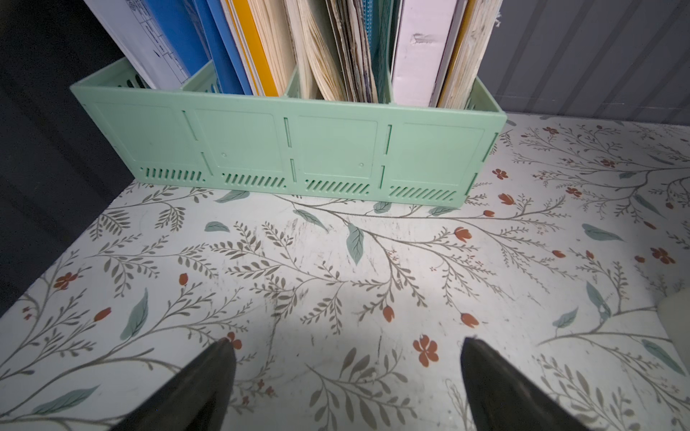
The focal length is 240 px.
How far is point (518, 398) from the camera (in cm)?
6.1
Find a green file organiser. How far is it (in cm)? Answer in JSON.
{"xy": [286, 149], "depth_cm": 20.9}
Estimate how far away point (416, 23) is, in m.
0.193
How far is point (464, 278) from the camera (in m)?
0.192
